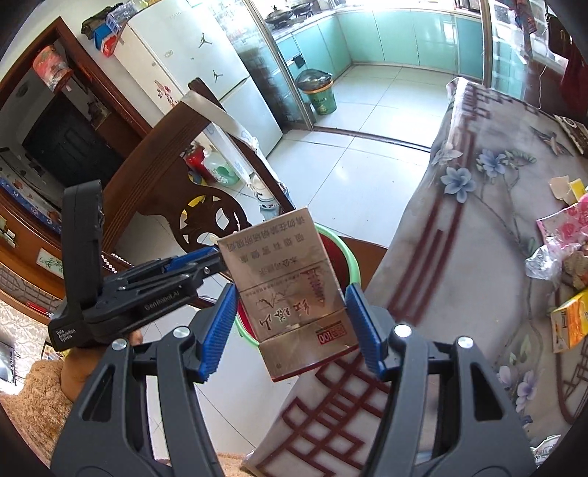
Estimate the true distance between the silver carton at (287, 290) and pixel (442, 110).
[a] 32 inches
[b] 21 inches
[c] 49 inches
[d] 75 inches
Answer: d
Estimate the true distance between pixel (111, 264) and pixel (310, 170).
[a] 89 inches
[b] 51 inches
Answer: b
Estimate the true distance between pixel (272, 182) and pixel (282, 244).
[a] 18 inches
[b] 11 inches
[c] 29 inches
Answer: a
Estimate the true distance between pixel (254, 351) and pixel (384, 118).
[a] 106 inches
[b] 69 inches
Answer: b
